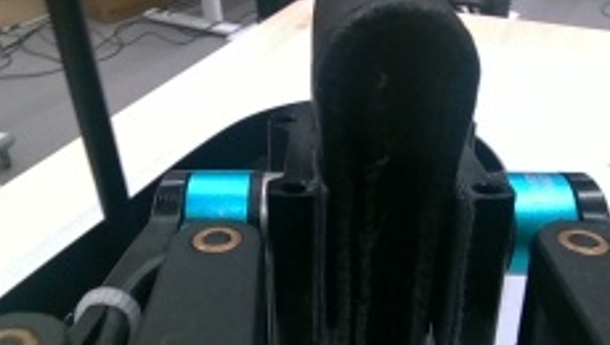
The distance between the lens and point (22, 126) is 172.7 centimetres.
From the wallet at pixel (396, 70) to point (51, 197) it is 32.1 centimetres.
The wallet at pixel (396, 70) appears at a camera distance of 7.1 centimetres.
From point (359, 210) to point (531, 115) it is 31.6 centimetres.
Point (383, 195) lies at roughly 7.7 centimetres from the camera.
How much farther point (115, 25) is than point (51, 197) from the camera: 201.8 centimetres.
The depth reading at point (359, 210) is 7.8 centimetres.
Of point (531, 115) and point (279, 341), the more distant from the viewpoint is point (531, 115).
